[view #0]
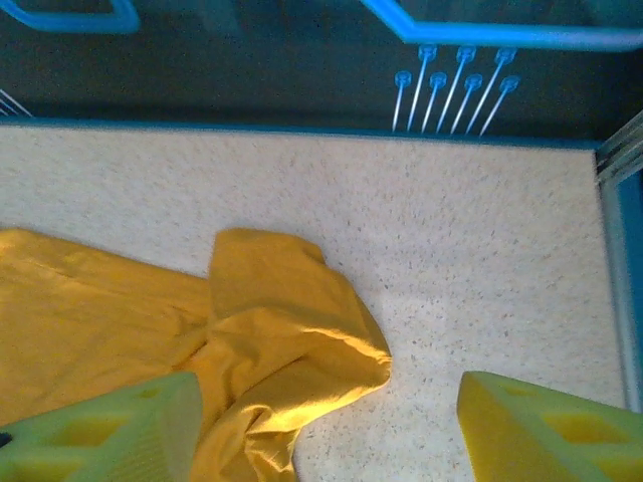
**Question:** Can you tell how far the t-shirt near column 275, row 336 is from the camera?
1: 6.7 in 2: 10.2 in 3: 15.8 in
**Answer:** 3: 15.8 in

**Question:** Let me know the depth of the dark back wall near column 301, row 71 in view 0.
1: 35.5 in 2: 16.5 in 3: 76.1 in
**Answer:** 2: 16.5 in

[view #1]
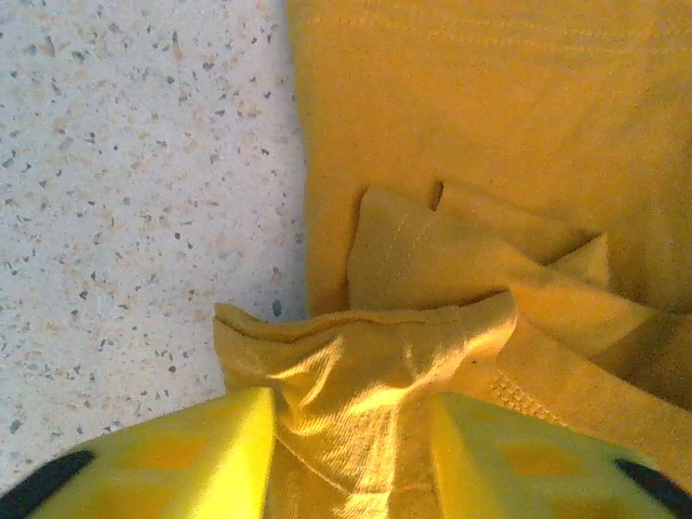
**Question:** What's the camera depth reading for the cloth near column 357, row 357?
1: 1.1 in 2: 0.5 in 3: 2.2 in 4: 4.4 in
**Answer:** 4: 4.4 in

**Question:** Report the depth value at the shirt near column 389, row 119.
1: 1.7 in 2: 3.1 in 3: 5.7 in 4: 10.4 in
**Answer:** 3: 5.7 in

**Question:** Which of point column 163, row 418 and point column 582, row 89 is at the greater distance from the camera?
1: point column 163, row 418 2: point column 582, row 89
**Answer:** 2: point column 582, row 89

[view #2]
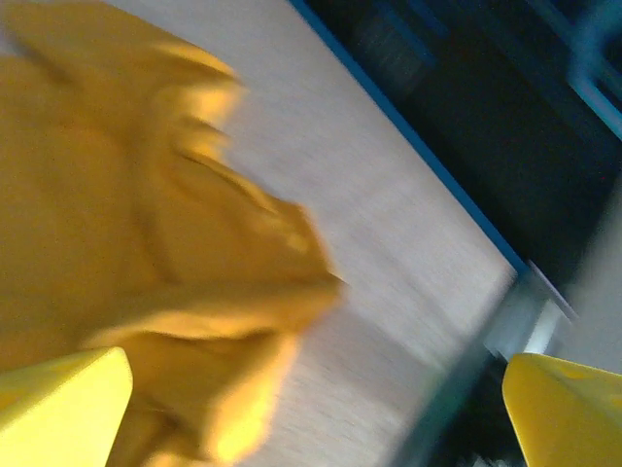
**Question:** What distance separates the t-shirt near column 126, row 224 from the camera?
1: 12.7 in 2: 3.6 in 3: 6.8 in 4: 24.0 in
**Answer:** 1: 12.7 in

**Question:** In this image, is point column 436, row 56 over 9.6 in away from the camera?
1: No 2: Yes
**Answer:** 2: Yes

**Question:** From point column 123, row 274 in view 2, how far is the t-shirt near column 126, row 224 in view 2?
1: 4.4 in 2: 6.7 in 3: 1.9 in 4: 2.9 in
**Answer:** 3: 1.9 in

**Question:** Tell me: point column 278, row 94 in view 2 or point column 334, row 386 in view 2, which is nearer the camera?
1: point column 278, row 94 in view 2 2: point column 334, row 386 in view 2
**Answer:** 2: point column 334, row 386 in view 2

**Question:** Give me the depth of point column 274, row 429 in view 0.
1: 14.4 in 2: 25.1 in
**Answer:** 1: 14.4 in

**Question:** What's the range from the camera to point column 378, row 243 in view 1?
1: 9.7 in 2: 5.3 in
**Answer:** 2: 5.3 in

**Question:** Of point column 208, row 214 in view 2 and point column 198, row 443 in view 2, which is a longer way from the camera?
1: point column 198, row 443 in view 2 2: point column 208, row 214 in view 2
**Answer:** 2: point column 208, row 214 in view 2

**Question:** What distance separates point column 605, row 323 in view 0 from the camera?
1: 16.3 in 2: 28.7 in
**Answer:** 1: 16.3 in

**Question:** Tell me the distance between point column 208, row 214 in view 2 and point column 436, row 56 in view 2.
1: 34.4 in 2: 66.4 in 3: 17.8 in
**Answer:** 3: 17.8 in

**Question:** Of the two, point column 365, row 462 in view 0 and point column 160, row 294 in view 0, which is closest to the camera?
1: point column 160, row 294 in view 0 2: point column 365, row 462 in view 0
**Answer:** 2: point column 365, row 462 in view 0

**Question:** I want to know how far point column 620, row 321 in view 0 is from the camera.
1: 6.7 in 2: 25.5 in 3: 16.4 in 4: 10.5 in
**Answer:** 3: 16.4 in

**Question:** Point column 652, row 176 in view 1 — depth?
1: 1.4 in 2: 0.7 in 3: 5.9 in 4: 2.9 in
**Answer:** 3: 5.9 in

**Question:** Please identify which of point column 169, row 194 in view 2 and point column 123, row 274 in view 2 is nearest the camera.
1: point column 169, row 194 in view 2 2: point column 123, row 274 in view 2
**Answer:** 2: point column 123, row 274 in view 2

